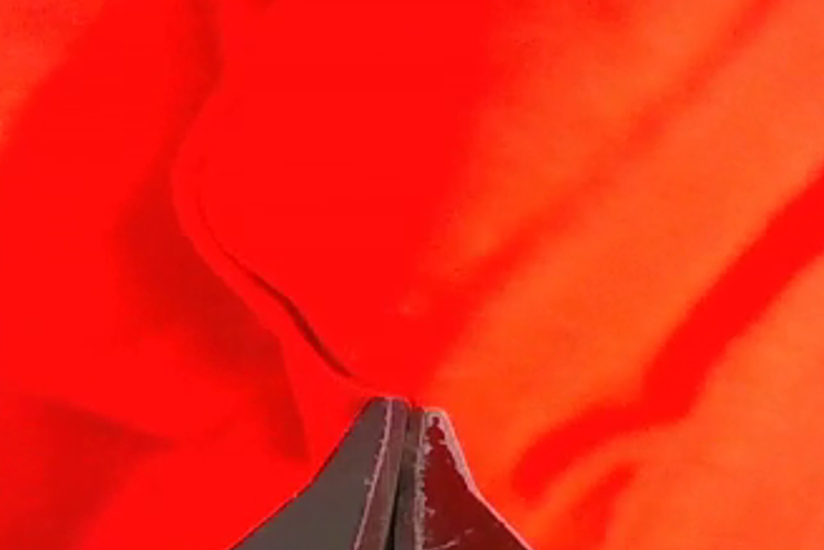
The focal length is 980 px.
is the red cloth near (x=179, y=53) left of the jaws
Yes.
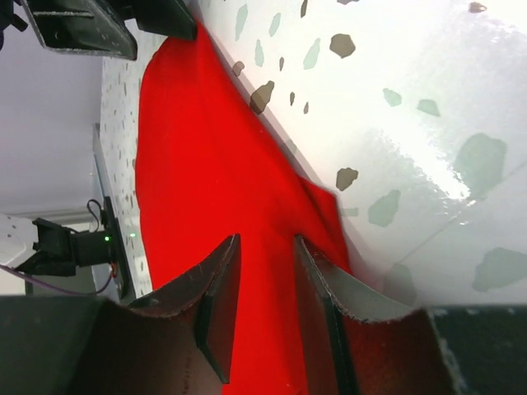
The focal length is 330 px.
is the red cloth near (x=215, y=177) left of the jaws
Yes.
